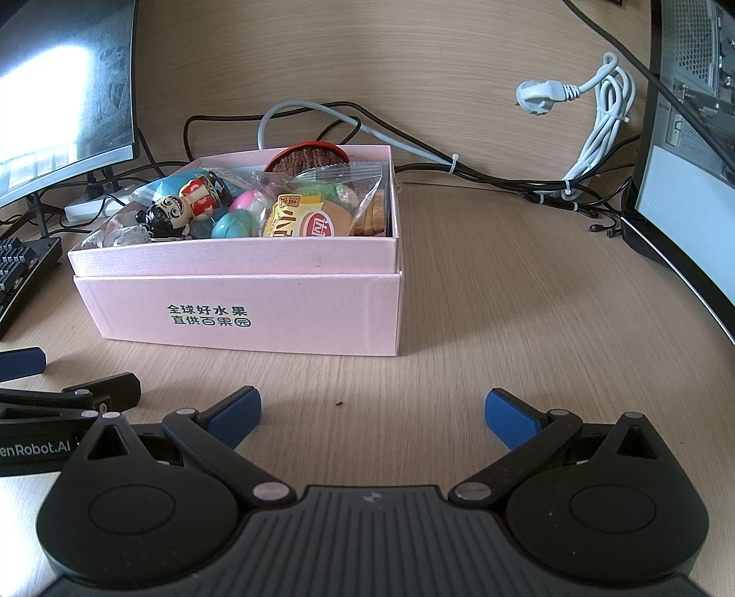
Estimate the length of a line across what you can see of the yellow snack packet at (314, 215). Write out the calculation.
True size ≈ 4.5 cm
Endpoints: (270, 215), (351, 215)
Size in pixels = 351 − 270 = 81 px
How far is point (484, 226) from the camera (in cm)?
31.0
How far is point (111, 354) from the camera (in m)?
0.18
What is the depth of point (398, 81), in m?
0.33
